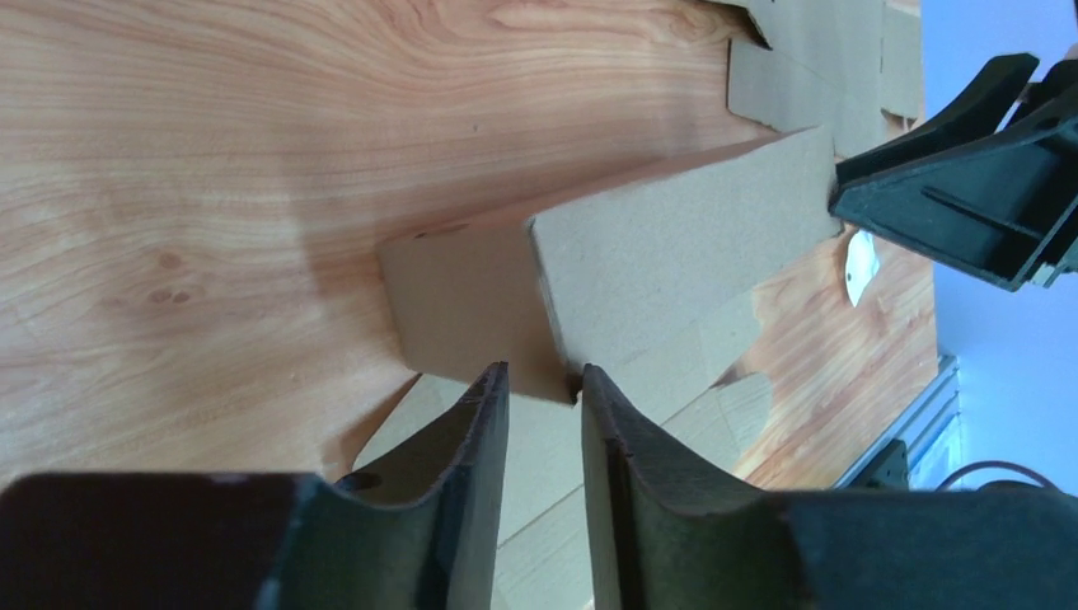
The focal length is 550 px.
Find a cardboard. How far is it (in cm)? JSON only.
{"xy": [552, 286], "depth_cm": 14.2}
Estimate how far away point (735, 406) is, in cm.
36.2
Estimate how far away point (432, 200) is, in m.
0.219
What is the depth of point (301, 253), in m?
0.188
